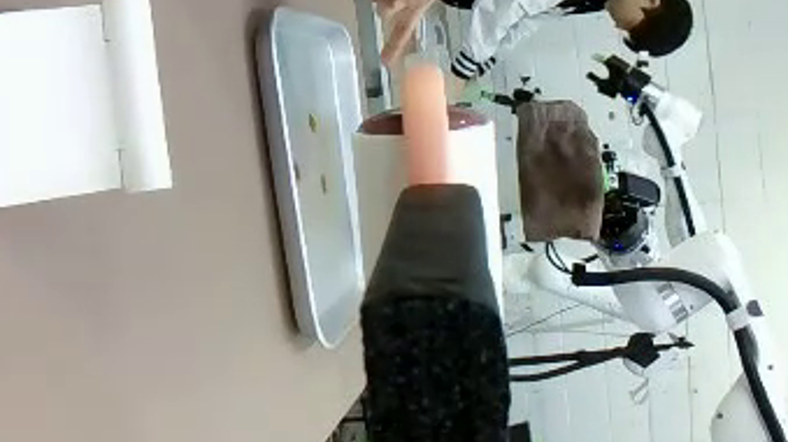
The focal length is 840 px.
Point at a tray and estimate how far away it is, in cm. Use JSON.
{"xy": [305, 54], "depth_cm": 95.7}
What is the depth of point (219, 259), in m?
0.700
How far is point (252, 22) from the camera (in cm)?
81.8
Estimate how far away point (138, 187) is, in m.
0.436
